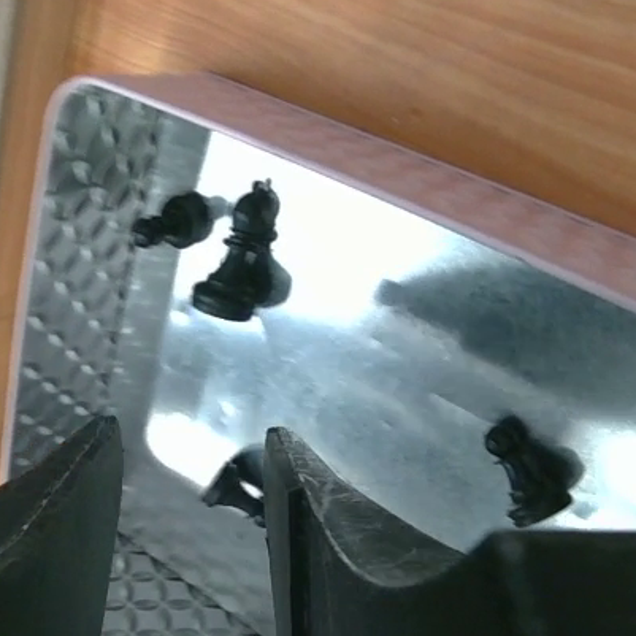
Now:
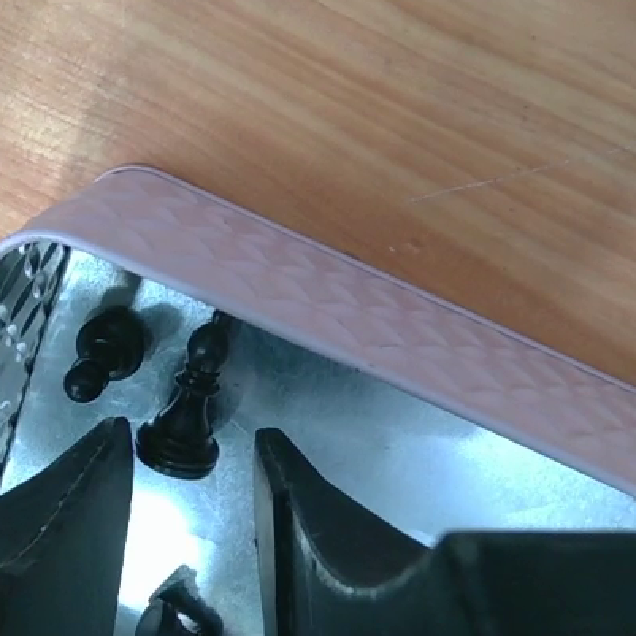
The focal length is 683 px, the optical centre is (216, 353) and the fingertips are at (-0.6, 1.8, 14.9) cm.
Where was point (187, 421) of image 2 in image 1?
[232, 271]
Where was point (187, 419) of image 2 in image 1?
[232, 270]
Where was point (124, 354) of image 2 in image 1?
[187, 224]
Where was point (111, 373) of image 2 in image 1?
[174, 238]
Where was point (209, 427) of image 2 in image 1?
[250, 280]
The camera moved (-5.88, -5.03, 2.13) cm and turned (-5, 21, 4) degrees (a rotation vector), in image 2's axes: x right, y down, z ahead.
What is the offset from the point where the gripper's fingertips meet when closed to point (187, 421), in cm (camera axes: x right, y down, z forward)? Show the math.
Match in image 1: (232, 271)
Lens distortion: small
With the camera's turn undone = (232, 271) rotated by (5, -21, -4) degrees = (-38, 210)
Shift in x = -38 − 187 = -225 px
Pixels from centre = -38 − 216 = -254 px
Depth = (focal length × move right − pixels from centre × move ahead) ÷ shift = (683 × (-5.88) − (-254) × 2.13) ÷ (-225) = (-4016.04 − (-541.02)) ÷ (-225) = -3475.02 ÷ (-225) = 15.4 cm
Right of the camera = (x − centre x) × depth ÷ focal length = (187 − 216) × 15.4 ÷ 683 = -0.7 cm
Down from the camera = (y − centre y) × depth ÷ focal length = (421 − 353) × 15.4 ÷ 683 = 1.5 cm
From the fingertips = (right, down, depth) − fingertips = (-0.7, 1.5, 15.4) − (-0.6, 1.8, 14.9) = (-0.1, -0.3, 0.5) cm
Between the fingers? maybe
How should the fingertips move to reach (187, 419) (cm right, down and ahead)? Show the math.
Match in image 1: (232, 270)
Lens distortion: small
With the camera's turn undone = (232, 270) rotated by (5, -21, -4) degrees = (-39, 209)
Shift in x = -39 − 187 = -226 px
Pixels from centre = -39 − 216 = -255 px
Depth = (focal length × move right − pixels from centre × move ahead) ÷ shift = (683 × (-5.88) − (-255) × 2.13) ÷ (-226) = (-4016.04 − (-543.15)) ÷ (-226) = -3472.89 ÷ (-226) = 15.4 cm
Right of the camera = (x − centre x) × depth ÷ focal length = (187 − 216) × 15.4 ÷ 683 = -0.7 cm
Down from the camera = (y − centre y) × depth ÷ focal length = (419 − 353) × 15.4 ÷ 683 = 1.5 cm
From the fingertips = (right, down, depth) − fingertips = (-0.7, 1.5, 15.4) − (-0.6, 1.8, 14.9) = (-0.1, -0.3, 0.5) cm
Between the fingers? maybe
